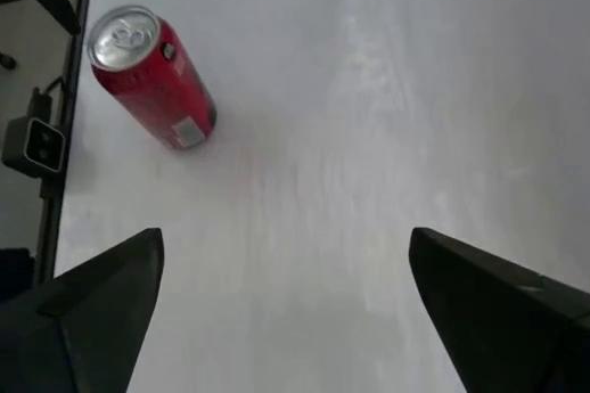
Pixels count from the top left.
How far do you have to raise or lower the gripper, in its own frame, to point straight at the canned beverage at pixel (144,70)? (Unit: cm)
4.2 centimeters up
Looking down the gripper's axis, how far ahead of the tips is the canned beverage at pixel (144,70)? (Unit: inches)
around 6.4 inches
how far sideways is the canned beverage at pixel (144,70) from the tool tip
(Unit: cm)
8.3 centimeters left
